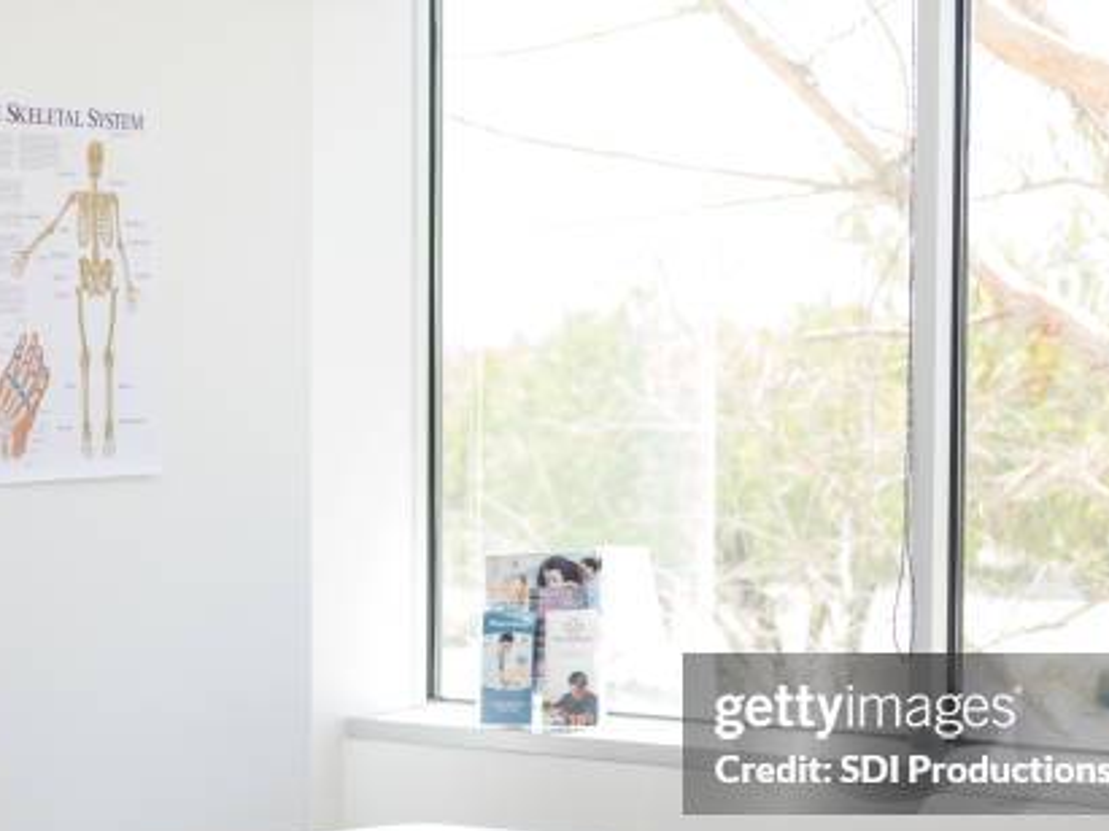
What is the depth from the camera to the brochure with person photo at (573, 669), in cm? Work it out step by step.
Edge pixels: (566, 609), (570, 729)
True size parallel to the image plane ≈ 21.6 cm
Apparent size = sqrt((570 - 566)^2 + (729 - 609)^2) = 120 px
Focal length ≈ 2280 px
Distance from the camera = focal length * true size / apparent size = 2280 * 21.6 / 120 = 410.4 cm
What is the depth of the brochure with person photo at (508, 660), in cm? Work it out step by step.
Edge pixels: (510, 608), (505, 727)
True size parallel to the image plane ≈ 21.5 cm
Apparent size = sqrt((510 - 505)^2 + (727 - 608)^2) = 119 px
Distance from the camera = focal length * true size / apparent size = 2280 * 21.5 / 119 = 411.9 cm
